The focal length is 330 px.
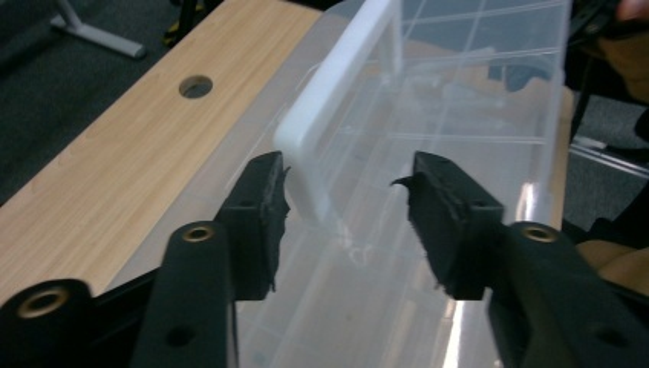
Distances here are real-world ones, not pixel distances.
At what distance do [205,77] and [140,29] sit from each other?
1.39 meters

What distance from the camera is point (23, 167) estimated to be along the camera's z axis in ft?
3.82

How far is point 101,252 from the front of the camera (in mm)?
359

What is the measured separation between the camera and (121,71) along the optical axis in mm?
1421

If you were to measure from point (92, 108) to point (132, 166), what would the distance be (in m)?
1.17

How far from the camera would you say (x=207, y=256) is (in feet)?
0.22

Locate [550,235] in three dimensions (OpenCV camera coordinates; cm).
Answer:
(4.9, 1.1, 7.2)

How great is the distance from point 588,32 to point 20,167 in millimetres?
1572

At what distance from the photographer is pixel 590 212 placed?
113.7 cm

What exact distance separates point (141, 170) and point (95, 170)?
0.188 feet

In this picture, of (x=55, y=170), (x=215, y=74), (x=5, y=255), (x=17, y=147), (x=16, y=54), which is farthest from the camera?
(x=16, y=54)

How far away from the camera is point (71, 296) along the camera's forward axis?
0.06 m

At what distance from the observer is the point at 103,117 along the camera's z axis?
17.87 inches

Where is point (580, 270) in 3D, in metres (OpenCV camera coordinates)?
(0.048, 0.016, 0.062)

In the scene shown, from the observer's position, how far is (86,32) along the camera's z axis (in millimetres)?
1483

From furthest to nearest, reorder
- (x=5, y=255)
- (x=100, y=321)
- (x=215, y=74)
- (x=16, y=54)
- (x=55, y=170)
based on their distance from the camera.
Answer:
1. (x=16, y=54)
2. (x=215, y=74)
3. (x=55, y=170)
4. (x=5, y=255)
5. (x=100, y=321)

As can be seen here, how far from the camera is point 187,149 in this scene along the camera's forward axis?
1.405 ft

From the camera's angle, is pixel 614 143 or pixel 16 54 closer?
pixel 614 143

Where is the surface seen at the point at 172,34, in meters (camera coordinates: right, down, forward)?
(-0.707, -0.691, 1.528)

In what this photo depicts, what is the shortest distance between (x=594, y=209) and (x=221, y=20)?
4.288 ft

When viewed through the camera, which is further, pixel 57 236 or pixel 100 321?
pixel 57 236

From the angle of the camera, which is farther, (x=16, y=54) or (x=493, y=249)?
(x=16, y=54)

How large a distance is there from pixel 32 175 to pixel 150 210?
1128 mm
